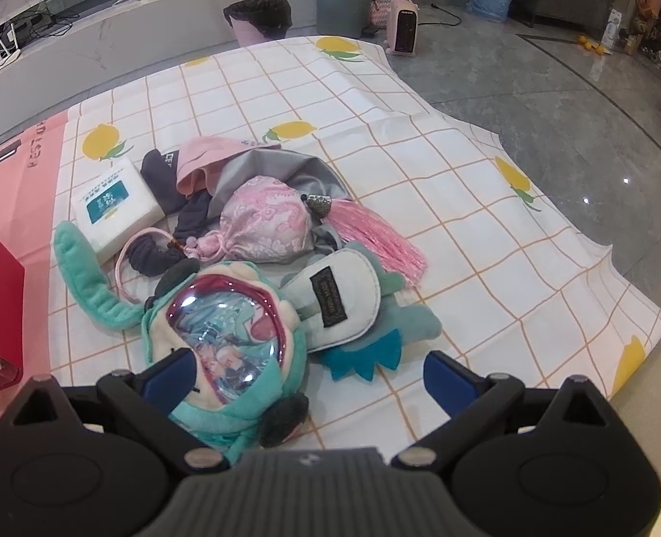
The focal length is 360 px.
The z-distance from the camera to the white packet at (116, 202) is 241 mm.
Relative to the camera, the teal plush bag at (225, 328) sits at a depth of 195 mm.
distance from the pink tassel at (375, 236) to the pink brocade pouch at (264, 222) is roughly 72 mm
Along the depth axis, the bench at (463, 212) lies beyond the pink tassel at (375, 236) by 36 mm.
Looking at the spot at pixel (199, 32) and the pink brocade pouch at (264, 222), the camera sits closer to the pink brocade pouch at (264, 222).
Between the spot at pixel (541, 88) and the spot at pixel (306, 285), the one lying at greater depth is the spot at pixel (541, 88).
